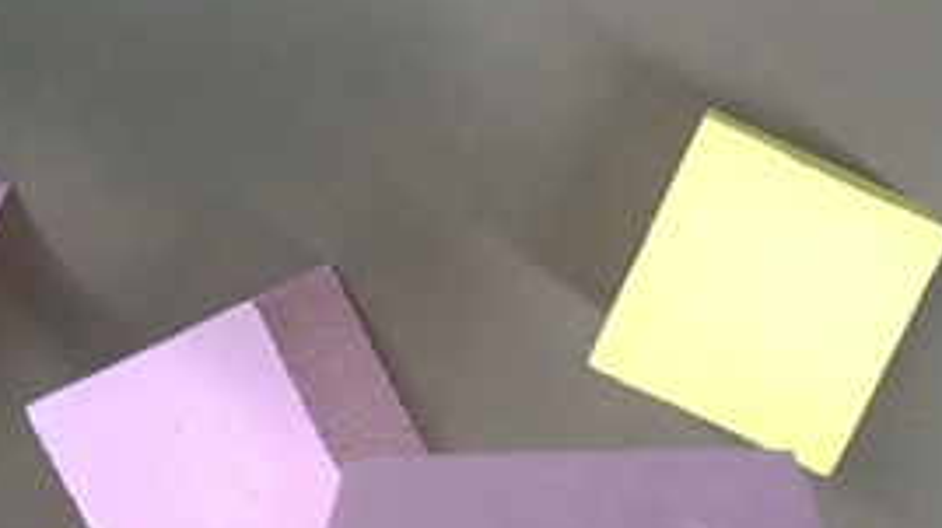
What would you say the width of the yellow foam cube is? No need to be exact. -> About 0.06 m.
From the camera, how far is the yellow foam cube? No need to be exact. -> About 0.30 m.
